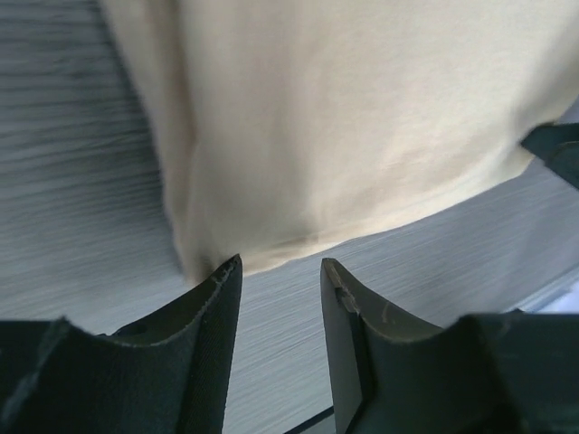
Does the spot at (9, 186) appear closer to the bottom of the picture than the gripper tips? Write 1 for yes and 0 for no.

0.

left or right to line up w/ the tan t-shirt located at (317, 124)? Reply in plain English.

Horizontally, the tan t-shirt located at (317, 124) is offset from the gripper to the right.

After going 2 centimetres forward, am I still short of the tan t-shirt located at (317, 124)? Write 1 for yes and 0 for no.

1

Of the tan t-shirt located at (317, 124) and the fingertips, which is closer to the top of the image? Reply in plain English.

The tan t-shirt located at (317, 124) is nearer the top of the image than the fingertips.

